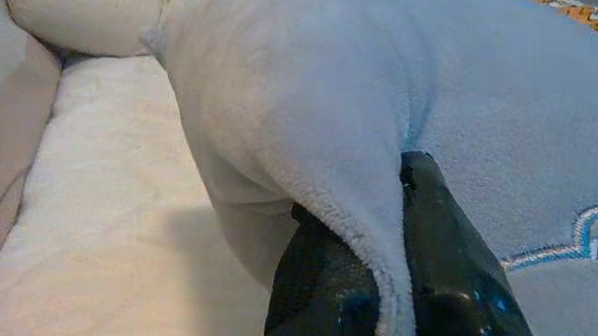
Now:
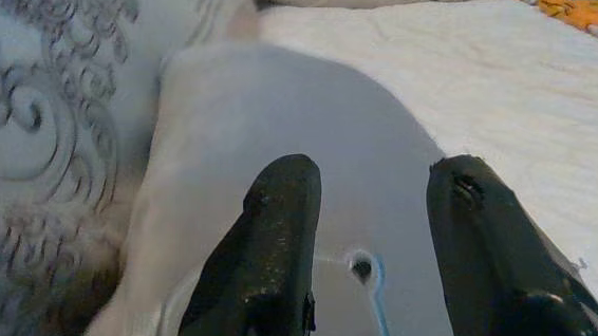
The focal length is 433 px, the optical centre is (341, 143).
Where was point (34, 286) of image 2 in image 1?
out of view
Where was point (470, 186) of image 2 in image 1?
on the gripper
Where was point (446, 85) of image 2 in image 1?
hidden
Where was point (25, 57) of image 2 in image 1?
out of view
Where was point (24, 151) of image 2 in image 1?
out of view
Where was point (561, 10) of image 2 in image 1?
hidden
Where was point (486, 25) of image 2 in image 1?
hidden
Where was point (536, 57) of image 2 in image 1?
hidden
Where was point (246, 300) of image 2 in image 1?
on the gripper
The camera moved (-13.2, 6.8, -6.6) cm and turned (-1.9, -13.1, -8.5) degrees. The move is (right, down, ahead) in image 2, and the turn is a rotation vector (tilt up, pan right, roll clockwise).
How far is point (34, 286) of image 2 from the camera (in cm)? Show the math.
In image 1: out of view, so can't triangulate
Depth ≈ 15.9 cm
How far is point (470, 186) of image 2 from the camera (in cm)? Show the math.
In image 1: it moves with the camera, so can't triangulate
Depth ≈ 8.2 cm
